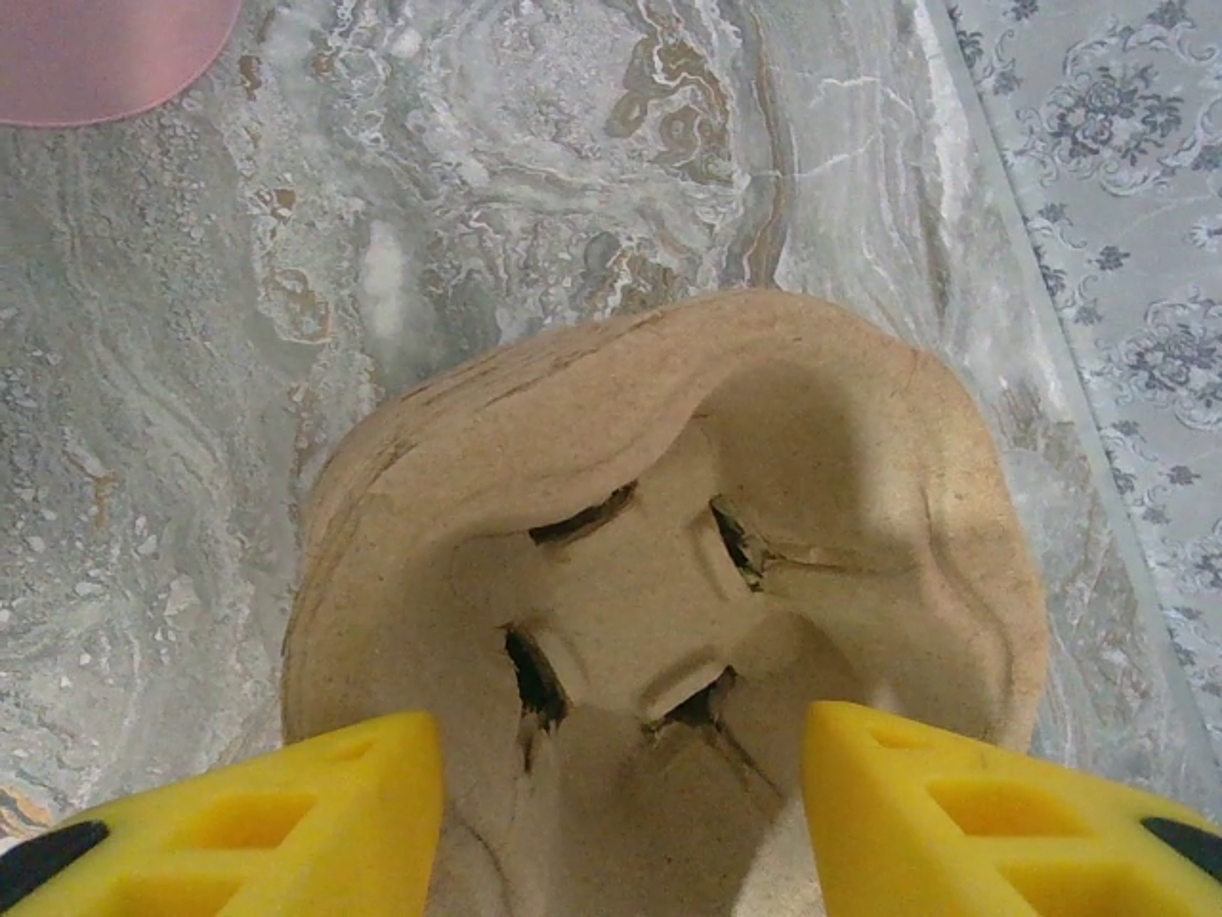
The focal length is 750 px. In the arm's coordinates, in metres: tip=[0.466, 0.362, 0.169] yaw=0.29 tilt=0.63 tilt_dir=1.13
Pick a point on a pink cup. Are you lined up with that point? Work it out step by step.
Pink cup: pixel (83, 62)
Spot straight below the gripper: (406, 588)
Gap right in the image ≈ -0.079 m
Gap up in the image ≈ 0.140 m
Image right, in the arm's axes = (cos(yaw), sin(yaw)) = (cos(0.29), sin(0.29)) = (0.958, 0.286)
Image up, in the arm's axes = (-sin(yaw), cos(yaw)) = (-0.286, 0.958)
Move = gap right × image right + gap up × image up = -0.079 × (0.958, 0.286) + 0.140 × (-0.286, 0.958) = (-0.116, 0.112) m
Goal = tip + move = (0.466, 0.362) + (-0.116, 0.112) = (0.350, 0.474) m
Distance to move = √((-0.116)² + 0.112²) = 0.161 m
Lined up (within 0.02 m)? 0.161 ≥ 0.02, so no
